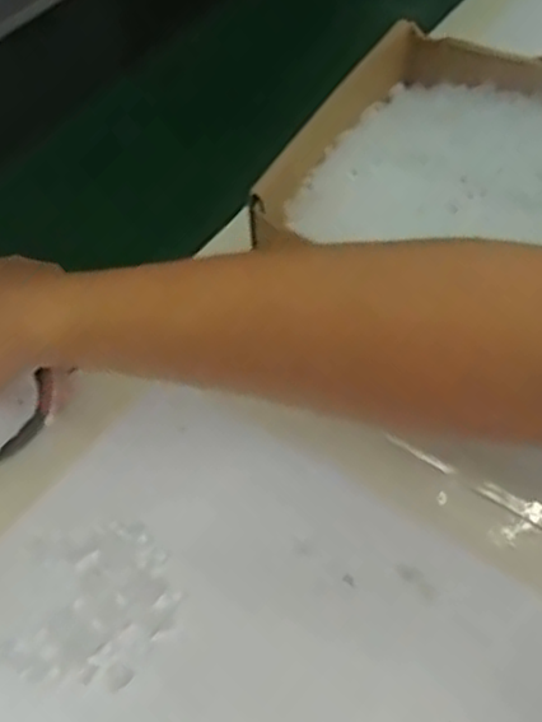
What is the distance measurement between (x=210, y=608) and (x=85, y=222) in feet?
3.34

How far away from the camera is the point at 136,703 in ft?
1.28

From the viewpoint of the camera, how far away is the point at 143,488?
1.467ft

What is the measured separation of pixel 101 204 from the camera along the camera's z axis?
1326 millimetres

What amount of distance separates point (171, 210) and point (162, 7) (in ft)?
1.00

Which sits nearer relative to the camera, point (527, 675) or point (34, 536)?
point (527, 675)

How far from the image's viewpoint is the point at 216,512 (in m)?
0.44

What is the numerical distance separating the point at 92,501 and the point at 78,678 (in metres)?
0.09

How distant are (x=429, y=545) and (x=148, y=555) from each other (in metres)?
0.13

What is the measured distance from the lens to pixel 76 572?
0.42 metres

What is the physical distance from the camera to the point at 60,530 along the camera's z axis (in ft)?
1.42

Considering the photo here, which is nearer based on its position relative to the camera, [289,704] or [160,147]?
[289,704]

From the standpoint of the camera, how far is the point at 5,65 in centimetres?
123.2

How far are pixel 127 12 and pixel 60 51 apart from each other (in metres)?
0.12

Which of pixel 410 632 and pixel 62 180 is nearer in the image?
pixel 410 632

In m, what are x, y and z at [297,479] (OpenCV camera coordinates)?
(0.013, 0.059, 0.448)

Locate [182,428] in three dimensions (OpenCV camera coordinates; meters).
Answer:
(-0.047, 0.036, 0.469)

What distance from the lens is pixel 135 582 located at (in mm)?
414

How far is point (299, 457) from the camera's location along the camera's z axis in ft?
1.49

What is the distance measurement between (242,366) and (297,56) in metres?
0.89

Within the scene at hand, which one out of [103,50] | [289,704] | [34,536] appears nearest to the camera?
[289,704]

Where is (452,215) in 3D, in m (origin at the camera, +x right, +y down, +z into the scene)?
(0.111, -0.089, 0.536)

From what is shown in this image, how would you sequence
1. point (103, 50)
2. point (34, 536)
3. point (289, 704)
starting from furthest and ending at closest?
point (103, 50) > point (34, 536) > point (289, 704)
